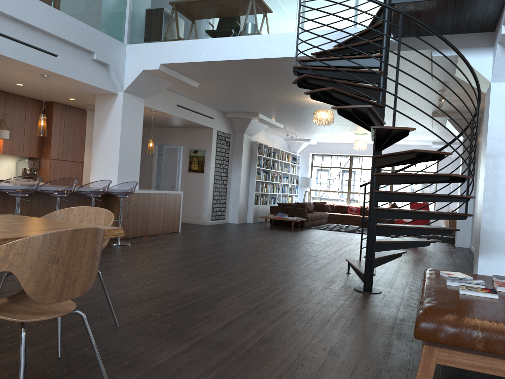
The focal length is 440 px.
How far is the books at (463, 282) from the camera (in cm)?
315.1
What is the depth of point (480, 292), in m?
2.868
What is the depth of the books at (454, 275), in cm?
346.5
